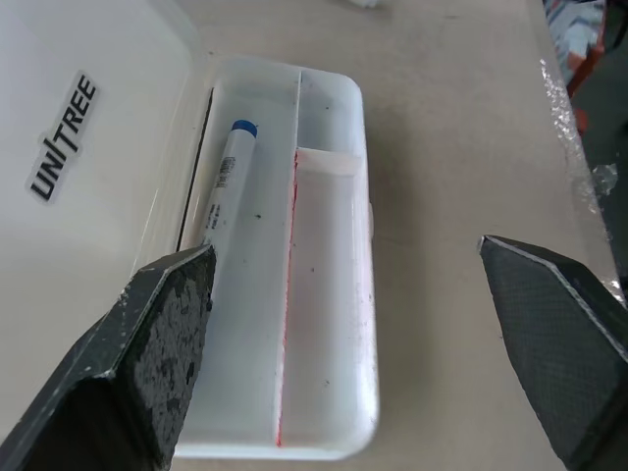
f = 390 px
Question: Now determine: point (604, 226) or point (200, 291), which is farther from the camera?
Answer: Point (604, 226)

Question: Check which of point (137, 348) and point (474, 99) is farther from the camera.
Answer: Point (474, 99)

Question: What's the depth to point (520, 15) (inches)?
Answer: 14.8 inches

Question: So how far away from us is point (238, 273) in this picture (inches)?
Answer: 6.6 inches

